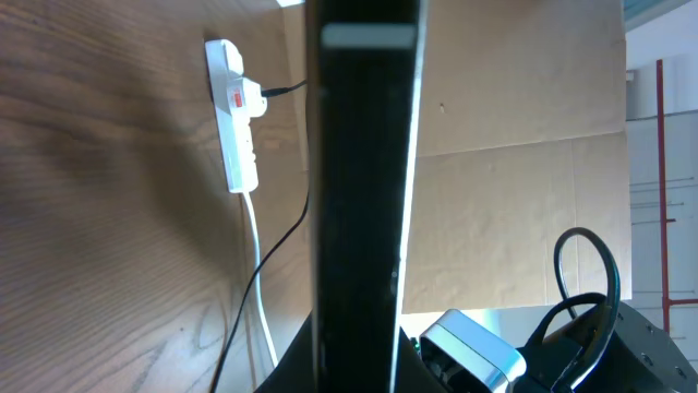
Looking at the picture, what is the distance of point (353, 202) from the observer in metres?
0.048

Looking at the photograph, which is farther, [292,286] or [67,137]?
[292,286]

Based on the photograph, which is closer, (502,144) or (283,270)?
(283,270)

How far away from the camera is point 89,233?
0.263 meters

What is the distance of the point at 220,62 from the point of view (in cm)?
48.5

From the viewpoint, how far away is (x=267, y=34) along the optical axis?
77.0cm

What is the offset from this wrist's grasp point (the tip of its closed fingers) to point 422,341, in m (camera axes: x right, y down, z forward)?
(0.033, 0.033, 0.068)

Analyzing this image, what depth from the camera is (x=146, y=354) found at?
0.307m

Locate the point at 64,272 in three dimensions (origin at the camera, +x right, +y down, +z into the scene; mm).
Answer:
(-196, 51, 239)

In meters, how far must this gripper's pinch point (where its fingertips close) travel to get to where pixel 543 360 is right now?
0.169

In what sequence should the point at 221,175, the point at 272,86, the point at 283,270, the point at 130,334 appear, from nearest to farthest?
1. the point at 130,334
2. the point at 221,175
3. the point at 283,270
4. the point at 272,86

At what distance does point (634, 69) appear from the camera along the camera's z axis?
3.123 m

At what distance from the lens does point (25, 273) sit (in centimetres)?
21.4

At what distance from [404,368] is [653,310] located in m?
4.437

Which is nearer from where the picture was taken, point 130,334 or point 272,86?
point 130,334

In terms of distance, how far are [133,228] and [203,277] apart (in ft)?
0.407

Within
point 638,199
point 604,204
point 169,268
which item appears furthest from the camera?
point 638,199

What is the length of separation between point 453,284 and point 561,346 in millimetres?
781

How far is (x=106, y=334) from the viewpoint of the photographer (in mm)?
268

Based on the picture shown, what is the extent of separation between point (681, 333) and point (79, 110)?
15.338 feet

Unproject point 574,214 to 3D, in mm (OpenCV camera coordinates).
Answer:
(554, 42, 879)

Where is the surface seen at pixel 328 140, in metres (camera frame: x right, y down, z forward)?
(-0.003, -0.007, 0.046)

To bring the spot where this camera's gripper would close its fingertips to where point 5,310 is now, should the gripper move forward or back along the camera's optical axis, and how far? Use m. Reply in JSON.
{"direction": "forward", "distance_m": 0.106}

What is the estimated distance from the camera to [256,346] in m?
0.540

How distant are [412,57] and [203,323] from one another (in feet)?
1.415

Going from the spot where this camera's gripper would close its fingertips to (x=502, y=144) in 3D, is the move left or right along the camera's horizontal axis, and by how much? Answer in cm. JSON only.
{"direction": "right", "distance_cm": 37.4}

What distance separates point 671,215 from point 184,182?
4179 mm
